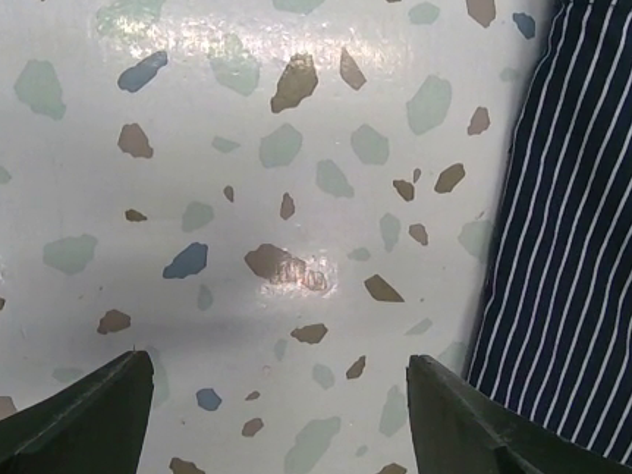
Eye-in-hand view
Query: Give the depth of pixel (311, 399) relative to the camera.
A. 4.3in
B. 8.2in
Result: B. 8.2in
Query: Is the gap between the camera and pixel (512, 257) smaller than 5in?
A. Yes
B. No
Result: B. No
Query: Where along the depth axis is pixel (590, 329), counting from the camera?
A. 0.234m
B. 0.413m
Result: A. 0.234m
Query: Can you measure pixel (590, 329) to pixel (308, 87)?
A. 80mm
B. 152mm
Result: B. 152mm
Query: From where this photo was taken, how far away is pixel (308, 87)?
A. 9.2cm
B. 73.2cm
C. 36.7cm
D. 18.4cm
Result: D. 18.4cm
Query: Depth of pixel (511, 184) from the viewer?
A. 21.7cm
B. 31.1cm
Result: A. 21.7cm
